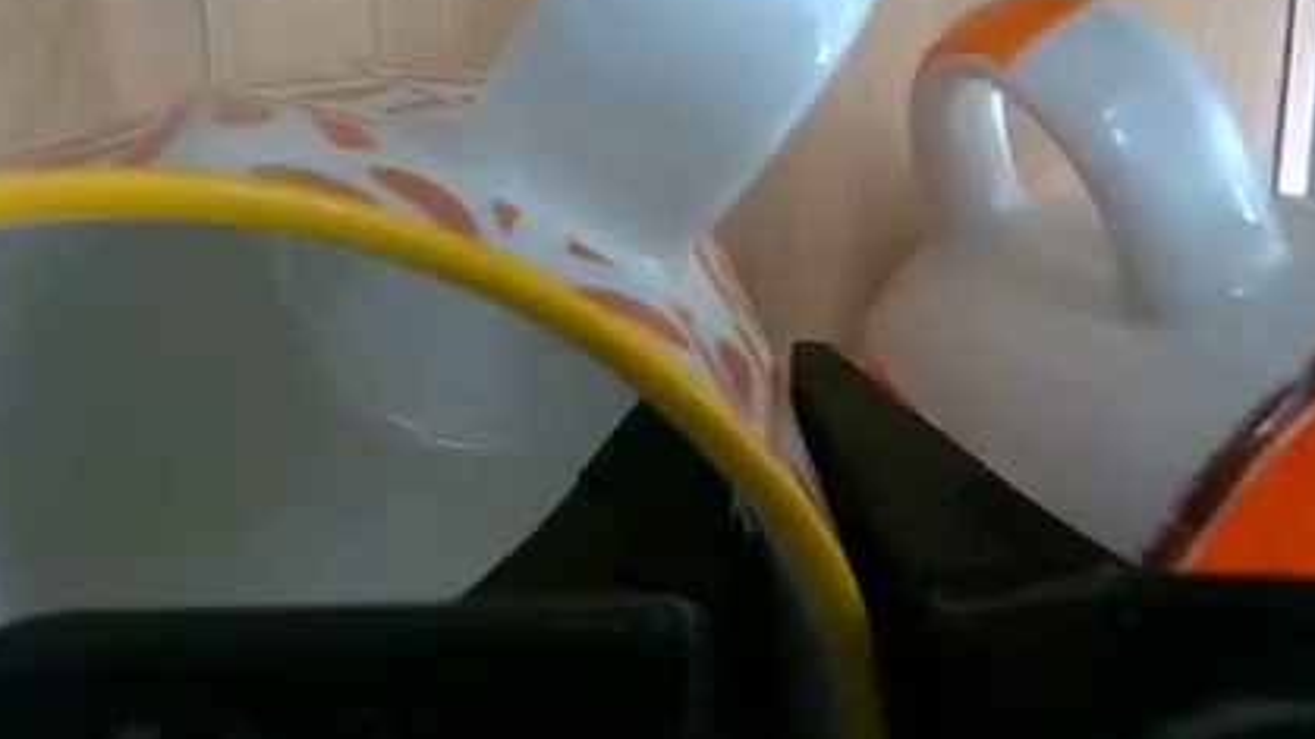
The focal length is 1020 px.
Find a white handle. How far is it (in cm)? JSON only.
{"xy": [1124, 102], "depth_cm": 9.7}
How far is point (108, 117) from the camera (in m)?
0.20
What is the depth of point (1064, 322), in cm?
11.4
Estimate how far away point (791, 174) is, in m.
0.18
